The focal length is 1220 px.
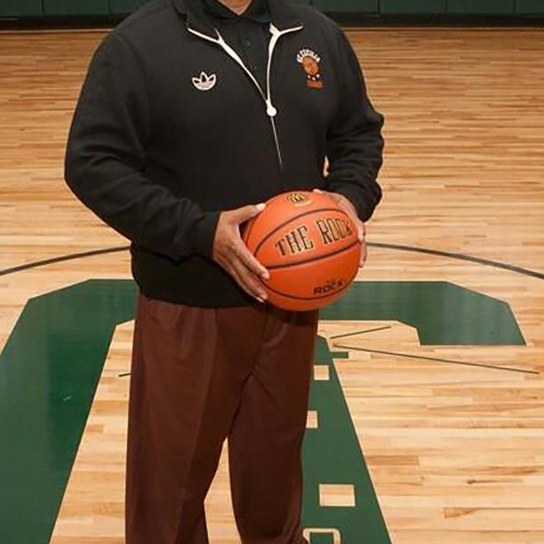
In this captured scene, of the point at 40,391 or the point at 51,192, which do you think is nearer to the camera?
the point at 40,391

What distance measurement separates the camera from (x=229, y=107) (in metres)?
2.46

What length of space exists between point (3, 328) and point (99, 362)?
1.78ft

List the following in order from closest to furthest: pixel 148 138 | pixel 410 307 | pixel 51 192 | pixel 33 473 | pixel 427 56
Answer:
pixel 148 138 < pixel 33 473 < pixel 410 307 < pixel 51 192 < pixel 427 56

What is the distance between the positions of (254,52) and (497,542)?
160 cm

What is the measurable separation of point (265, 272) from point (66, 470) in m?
1.57

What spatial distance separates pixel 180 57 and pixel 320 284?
541mm

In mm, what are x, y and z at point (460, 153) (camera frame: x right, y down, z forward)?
(1203, -756, 7816)

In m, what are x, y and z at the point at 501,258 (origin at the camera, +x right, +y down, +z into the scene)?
(1.07, -0.06, 5.69)

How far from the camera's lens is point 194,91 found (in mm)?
2439

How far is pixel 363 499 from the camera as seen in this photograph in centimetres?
358

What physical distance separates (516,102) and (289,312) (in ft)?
23.1

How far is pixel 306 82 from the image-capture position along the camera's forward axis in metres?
2.56

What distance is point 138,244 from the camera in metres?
2.59

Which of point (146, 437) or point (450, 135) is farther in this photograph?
point (450, 135)

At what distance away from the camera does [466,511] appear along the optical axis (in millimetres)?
3522

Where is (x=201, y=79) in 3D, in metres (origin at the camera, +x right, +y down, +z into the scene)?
(-0.14, -0.39, 2.44)

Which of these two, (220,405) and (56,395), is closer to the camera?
(220,405)

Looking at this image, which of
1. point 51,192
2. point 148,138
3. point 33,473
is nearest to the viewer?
point 148,138

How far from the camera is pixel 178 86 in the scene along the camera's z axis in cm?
243

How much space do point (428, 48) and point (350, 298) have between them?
23.4 feet

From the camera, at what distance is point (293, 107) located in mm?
2531

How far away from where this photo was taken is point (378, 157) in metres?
2.82
